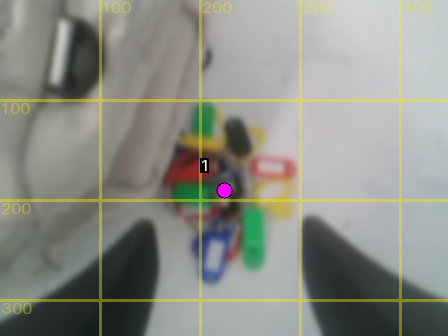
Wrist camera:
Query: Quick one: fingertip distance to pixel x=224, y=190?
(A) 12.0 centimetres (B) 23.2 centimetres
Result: B
